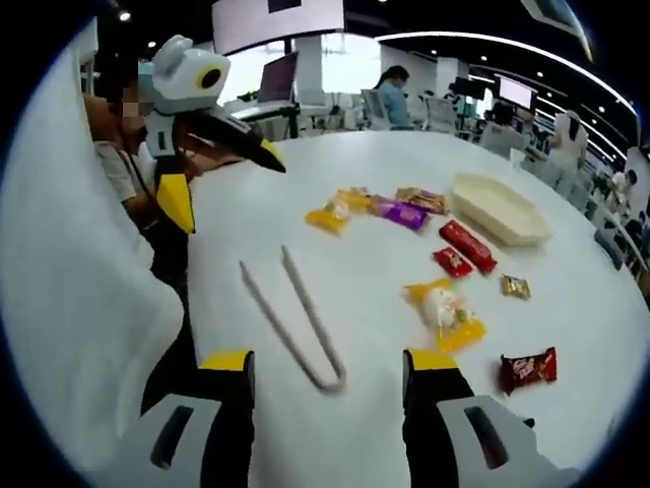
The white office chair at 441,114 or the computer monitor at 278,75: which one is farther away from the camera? The white office chair
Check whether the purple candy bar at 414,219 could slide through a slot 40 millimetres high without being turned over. Yes
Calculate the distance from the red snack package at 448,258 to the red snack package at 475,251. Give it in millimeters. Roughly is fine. 46 millimetres
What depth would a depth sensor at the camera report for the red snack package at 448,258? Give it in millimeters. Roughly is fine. 200 millimetres
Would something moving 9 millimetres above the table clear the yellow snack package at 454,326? No
